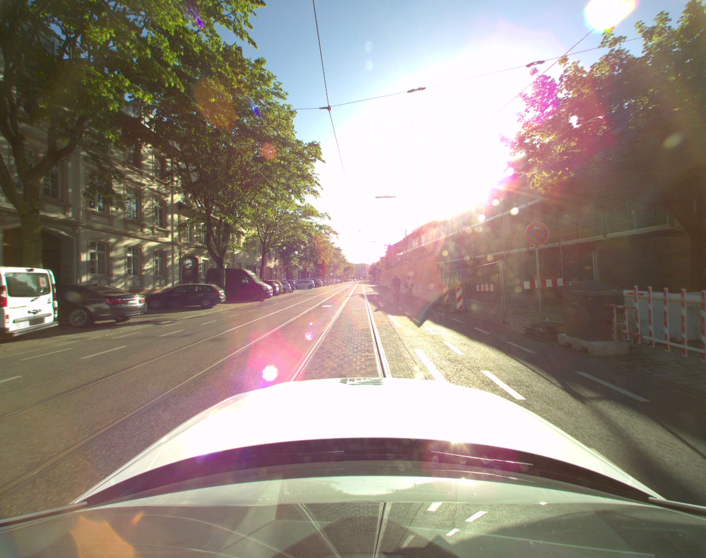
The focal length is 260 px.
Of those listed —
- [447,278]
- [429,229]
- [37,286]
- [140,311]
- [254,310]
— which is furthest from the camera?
[429,229]

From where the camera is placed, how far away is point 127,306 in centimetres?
953

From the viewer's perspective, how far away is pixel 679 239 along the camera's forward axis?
9.09 metres

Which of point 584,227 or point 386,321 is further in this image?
point 584,227

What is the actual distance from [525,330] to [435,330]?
7.62ft

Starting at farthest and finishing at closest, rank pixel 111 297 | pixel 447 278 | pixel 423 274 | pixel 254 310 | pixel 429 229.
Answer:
pixel 429 229 > pixel 447 278 > pixel 423 274 > pixel 254 310 > pixel 111 297

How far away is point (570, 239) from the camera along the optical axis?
15.5m

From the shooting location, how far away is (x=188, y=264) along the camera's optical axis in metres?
23.6

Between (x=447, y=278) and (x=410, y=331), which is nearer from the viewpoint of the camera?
(x=410, y=331)

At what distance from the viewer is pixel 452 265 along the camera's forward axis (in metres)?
28.5

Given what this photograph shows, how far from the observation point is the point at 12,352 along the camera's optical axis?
6.02 metres

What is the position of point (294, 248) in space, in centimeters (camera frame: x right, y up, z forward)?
(-910, 413, 3811)

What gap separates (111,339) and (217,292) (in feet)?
29.1

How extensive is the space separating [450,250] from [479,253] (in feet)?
26.9

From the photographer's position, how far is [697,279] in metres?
8.20

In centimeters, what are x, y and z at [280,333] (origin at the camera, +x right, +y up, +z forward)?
(-213, -153, 731)

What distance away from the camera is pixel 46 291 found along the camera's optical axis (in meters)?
7.43

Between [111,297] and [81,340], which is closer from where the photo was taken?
[81,340]

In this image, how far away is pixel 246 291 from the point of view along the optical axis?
69.8 feet

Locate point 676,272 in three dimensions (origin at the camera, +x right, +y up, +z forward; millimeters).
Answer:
(10950, 179, 9065)

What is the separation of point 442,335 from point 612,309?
3.43 metres

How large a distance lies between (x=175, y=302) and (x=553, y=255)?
23.1 meters

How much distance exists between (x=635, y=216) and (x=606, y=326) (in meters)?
11.0
